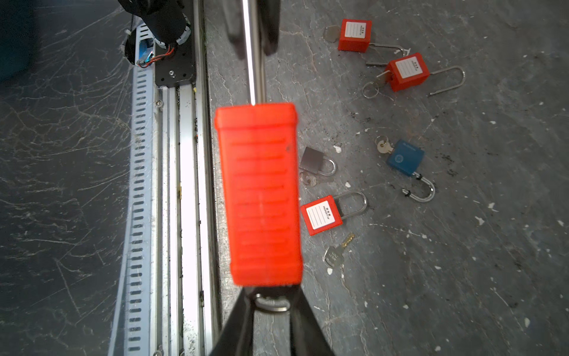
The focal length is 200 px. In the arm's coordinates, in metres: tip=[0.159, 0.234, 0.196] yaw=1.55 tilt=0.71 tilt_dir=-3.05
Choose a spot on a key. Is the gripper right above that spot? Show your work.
Key: pixel (332, 257)
Spot straight below the gripper: (269, 292)
Gap right in the picture ≈ 0.067 m
Gap up in the picture ≈ -0.007 m (as if seen from straight overhead; perspective puts the point's pixel above the landing spot)
Picture right, in the arm's axes = (cos(yaw), sin(yaw)) = (cos(1.55), sin(1.55)) = (0.021, 1.000)
Picture up, in the arm's axes = (-sin(yaw), cos(yaw)) = (-1.000, 0.021)
Move = gap right * picture right + gap up * picture up = 0.067 * (0.021, 1.000) + (-0.007) * (-1.000, 0.021) = (0.008, 0.067) m
New position = tip + move = (0.159, 0.234) + (0.008, 0.067) = (0.167, 0.301) m
Length of the move = sqrt(0.008^2 + 0.067^2) = 0.067 m
Lined up (within 0.02 m)? 0.067 >= 0.02, so no
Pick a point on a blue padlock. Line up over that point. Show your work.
Blue padlock: pixel (406, 157)
Spot straight below the gripper: (269, 292)
Gap right in the picture ≈ 0.170 m
Gap up in the picture ≈ 0.116 m
Picture right, in the arm's axes = (cos(yaw), sin(yaw)) = (cos(1.55), sin(1.55)) = (0.021, 1.000)
Picture up, in the arm's axes = (-sin(yaw), cos(yaw)) = (-1.000, 0.021)
Move = gap right * picture right + gap up * picture up = 0.170 * (0.021, 1.000) + 0.116 * (-1.000, 0.021) = (-0.112, 0.172) m
New position = tip + move = (0.159, 0.234) + (-0.112, 0.172) = (0.047, 0.406) m
Length of the move = sqrt((-0.112)^2 + 0.172^2) = 0.205 m
Lined up to begin with (within 0.02 m)? 0.205 >= 0.02, so no
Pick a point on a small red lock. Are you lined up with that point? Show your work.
Small red lock: pixel (356, 28)
Spot straight below the gripper: (269, 292)
Gap right in the picture ≈ 0.122 m
Gap up in the picture ≈ 0.313 m
Picture right, in the arm's axes = (cos(yaw), sin(yaw)) = (cos(1.55), sin(1.55)) = (0.021, 1.000)
Picture up, in the arm's axes = (-sin(yaw), cos(yaw)) = (-1.000, 0.021)
Move = gap right * picture right + gap up * picture up = 0.122 * (0.021, 1.000) + 0.313 * (-1.000, 0.021) = (-0.310, 0.129) m
New position = tip + move = (0.159, 0.234) + (-0.310, 0.129) = (-0.151, 0.363) m
Length of the move = sqrt((-0.310)^2 + 0.129^2) = 0.336 m
Lined up (within 0.02 m)? 0.336 >= 0.02, so no
